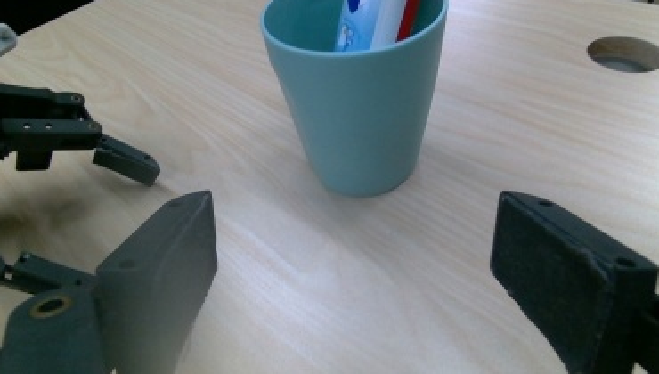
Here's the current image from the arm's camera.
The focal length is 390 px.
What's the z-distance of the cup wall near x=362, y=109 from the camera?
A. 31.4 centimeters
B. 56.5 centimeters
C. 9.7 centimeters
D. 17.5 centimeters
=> D
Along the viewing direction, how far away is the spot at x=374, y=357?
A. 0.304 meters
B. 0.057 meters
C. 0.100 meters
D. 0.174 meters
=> D
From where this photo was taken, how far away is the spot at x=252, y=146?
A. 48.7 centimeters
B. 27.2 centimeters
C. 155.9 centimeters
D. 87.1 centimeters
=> B
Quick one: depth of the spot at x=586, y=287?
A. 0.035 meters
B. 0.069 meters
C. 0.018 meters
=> B
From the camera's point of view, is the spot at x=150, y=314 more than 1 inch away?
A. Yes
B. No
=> A
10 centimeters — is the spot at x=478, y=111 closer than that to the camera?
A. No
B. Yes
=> A
